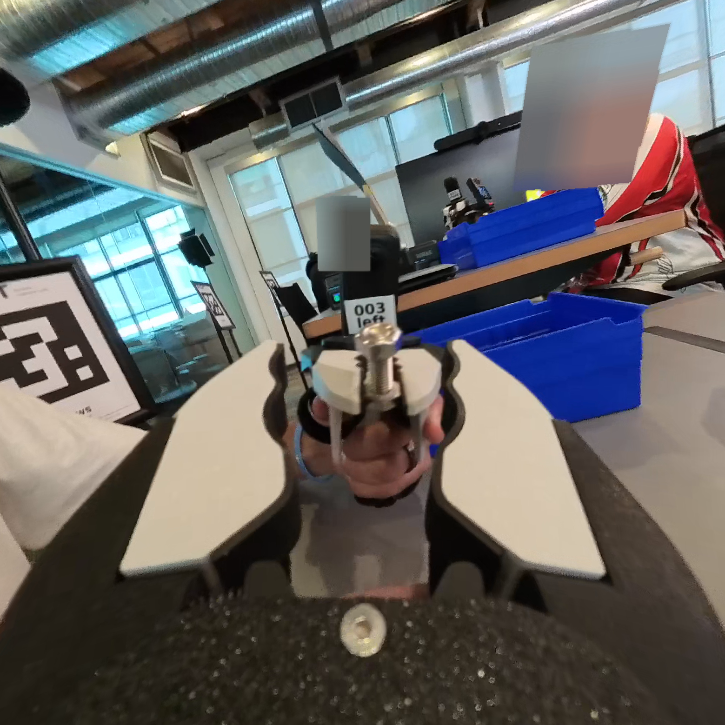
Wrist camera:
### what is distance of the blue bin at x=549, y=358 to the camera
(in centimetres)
The depth is 35.5 centimetres.

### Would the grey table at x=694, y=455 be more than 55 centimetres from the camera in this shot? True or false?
false

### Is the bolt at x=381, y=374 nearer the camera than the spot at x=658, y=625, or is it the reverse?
The spot at x=658, y=625, by the look of it.

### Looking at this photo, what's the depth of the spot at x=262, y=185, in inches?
Somewhere near 192.3 inches.

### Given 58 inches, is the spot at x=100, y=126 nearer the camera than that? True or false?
false

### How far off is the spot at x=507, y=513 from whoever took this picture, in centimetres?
That's 6.8 centimetres.

